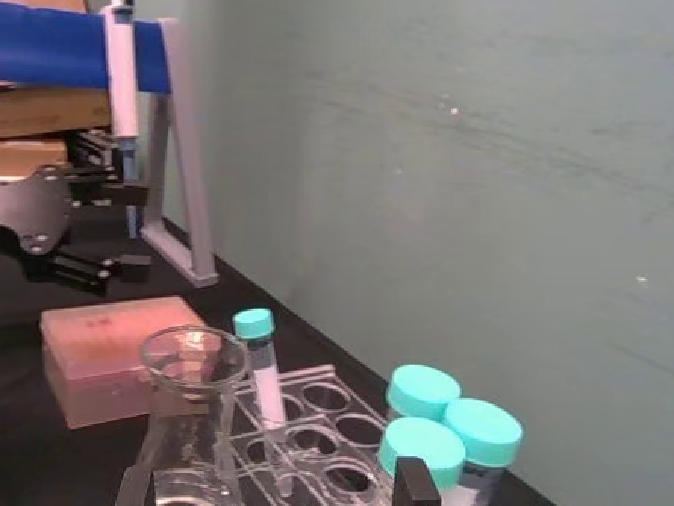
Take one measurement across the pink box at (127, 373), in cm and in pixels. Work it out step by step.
Actual span ~ 8.9 cm
Opposite edges: (119, 304), (132, 415)
Span in pixels = sqrt((132 - 119)**2 + (415 - 304)**2) = 112 px
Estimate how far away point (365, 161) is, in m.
1.022
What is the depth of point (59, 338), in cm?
42.6
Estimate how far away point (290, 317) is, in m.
0.622
